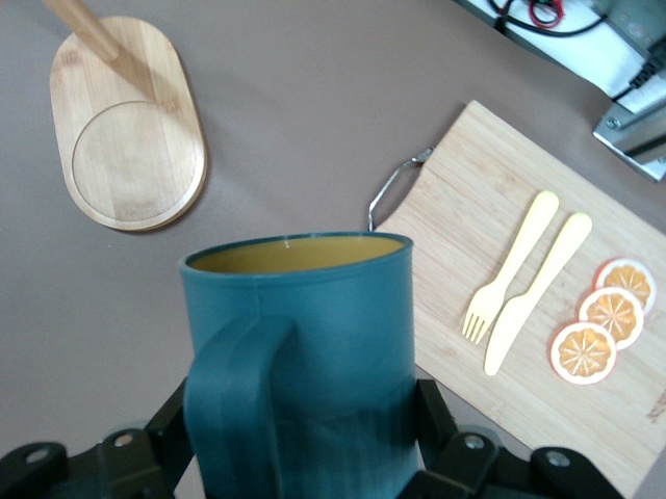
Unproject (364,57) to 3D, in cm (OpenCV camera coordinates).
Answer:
(2.9, -20.1, 41.0)

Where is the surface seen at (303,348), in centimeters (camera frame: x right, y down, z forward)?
(-0.9, 2.6, 10.9)

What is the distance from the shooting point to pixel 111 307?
1.260 ft

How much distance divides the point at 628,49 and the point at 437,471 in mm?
514

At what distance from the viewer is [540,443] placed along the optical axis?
0.363m

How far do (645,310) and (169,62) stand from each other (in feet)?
1.681

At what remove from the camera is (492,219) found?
1.245ft

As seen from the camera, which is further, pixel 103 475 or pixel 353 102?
pixel 353 102

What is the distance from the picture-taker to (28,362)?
0.379 metres

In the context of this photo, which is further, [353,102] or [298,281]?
[353,102]

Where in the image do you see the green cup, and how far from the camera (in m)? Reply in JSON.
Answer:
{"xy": [313, 355], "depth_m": 0.110}

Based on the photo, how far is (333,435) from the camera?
11.7 centimetres

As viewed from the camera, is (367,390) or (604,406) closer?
(367,390)

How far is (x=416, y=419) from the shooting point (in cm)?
14.7

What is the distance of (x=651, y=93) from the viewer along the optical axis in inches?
16.16

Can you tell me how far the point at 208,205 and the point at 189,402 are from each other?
32.9 centimetres

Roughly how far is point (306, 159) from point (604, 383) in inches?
13.77

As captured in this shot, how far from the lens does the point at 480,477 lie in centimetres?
9.2
